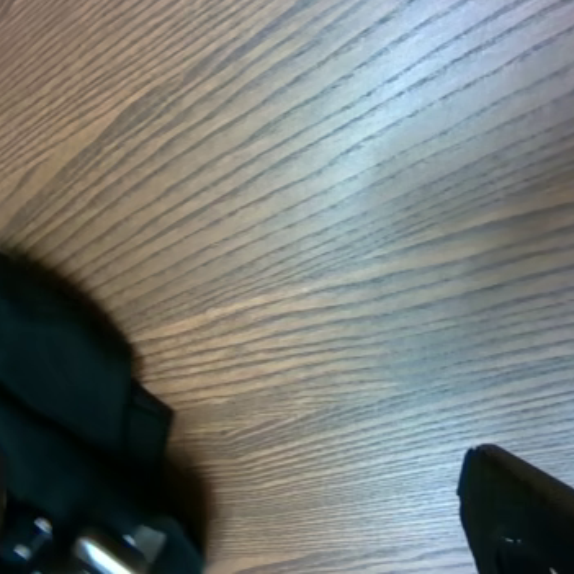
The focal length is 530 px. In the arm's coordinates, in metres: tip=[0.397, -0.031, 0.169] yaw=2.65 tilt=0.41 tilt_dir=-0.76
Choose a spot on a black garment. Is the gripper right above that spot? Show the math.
Black garment: at (44, 396)
Going straight down, the gripper lands at: (378, 241)
Offset right in the picture ≈ -0.197 m
Offset up in the picture ≈ -0.119 m
Picture right, in the arm's axes = (cos(yaw), sin(yaw)) = (cos(2.65), sin(2.65)) = (-0.882, 0.472)
Picture up, in the arm's axes = (-sin(yaw), cos(yaw)) = (-0.472, -0.882)
Move = offset right × picture right + offset up × picture up = -0.197 × (-0.882, 0.472) + (-0.119) × (-0.472, -0.882) = (0.230, 0.012) m
New position = tip + move = (0.397, -0.031) + (0.230, 0.012) = (0.627, -0.019) m
Length of the move = √(0.230² + 0.012²) = 0.230 m
Lined up (within 0.02 m)? 0.230 ≥ 0.02, so no
